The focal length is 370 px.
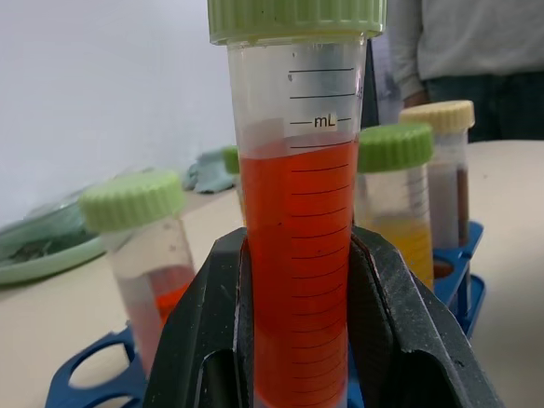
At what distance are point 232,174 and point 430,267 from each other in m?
0.101

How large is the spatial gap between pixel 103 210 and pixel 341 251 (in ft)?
0.276

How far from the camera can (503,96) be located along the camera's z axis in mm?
792

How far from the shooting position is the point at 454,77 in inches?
32.57

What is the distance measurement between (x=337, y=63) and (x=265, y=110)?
1.6cm

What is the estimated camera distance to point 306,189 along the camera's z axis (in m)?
0.074

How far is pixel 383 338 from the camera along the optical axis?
0.062 m

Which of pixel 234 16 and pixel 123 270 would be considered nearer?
pixel 234 16

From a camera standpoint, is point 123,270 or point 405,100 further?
point 405,100

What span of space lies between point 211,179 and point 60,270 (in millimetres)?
311

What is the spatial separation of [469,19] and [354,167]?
2.966 ft

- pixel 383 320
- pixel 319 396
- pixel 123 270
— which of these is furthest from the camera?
pixel 123 270

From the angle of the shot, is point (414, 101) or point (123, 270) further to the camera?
point (414, 101)

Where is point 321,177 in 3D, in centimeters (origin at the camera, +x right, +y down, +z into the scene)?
(1.0, -0.5, 7.4)

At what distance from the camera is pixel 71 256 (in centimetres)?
40.4

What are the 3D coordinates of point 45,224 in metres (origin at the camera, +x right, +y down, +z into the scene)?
(-0.263, 0.024, 0.415)

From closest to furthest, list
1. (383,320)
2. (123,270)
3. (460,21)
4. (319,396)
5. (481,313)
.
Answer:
1. (383,320)
2. (319,396)
3. (123,270)
4. (481,313)
5. (460,21)

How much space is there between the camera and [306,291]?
0.263 feet

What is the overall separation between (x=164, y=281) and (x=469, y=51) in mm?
886

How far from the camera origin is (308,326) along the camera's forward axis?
84 mm

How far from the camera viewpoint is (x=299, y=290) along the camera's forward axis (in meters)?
0.080

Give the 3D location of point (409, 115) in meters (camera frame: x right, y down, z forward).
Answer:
(0.073, -0.047, 0.196)

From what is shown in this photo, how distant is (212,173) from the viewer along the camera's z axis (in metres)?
0.665
